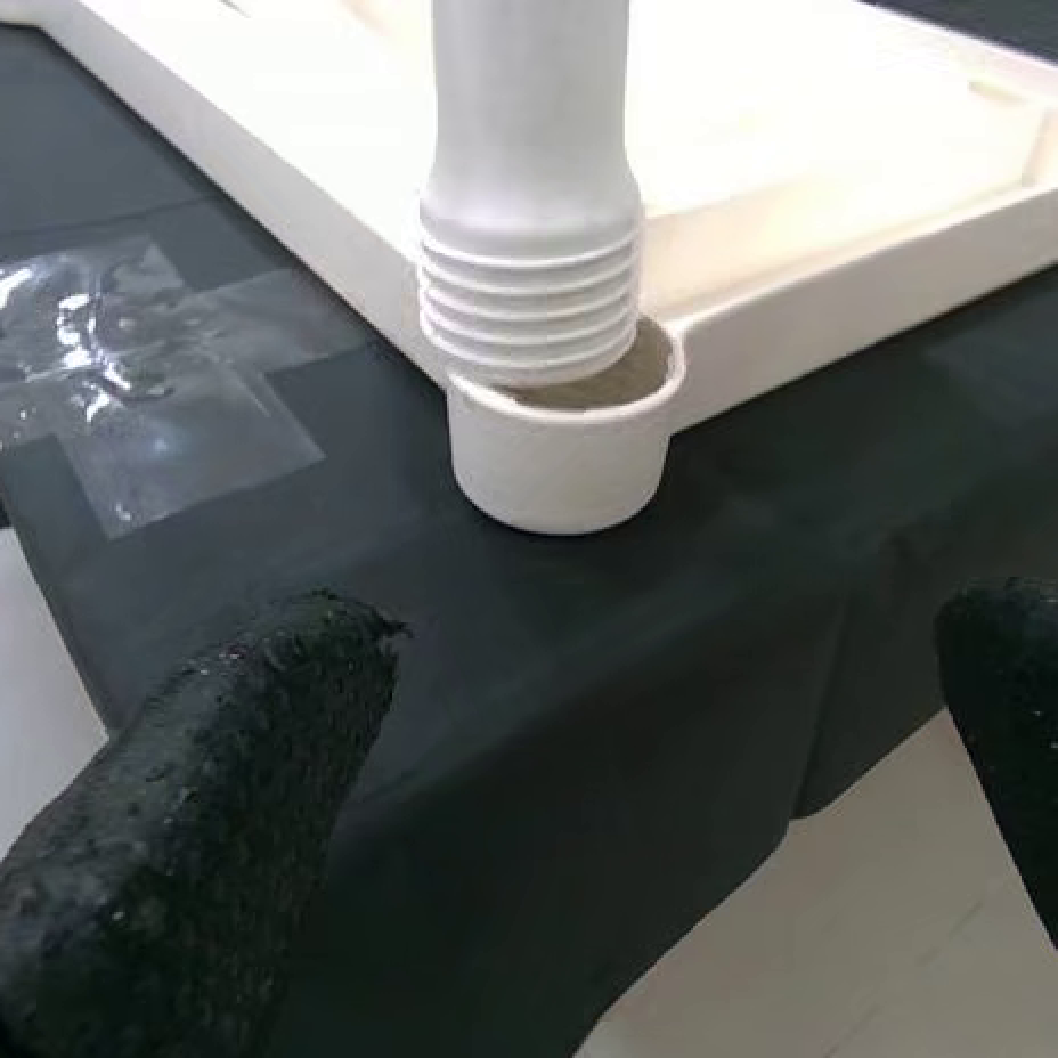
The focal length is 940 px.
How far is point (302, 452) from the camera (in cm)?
24.6
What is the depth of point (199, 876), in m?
0.06
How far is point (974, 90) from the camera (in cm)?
38.2
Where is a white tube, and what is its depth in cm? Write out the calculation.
Pixel: (530, 199)
Opposite edges: (425, 192), (637, 192)
Size in pixels = 637 - 425 = 212 px
Physical size ≈ 4.3 cm
Distance from the camera = focal length * physical size / size in pixels = 940 * 4.3 / 212 = 19.1 cm
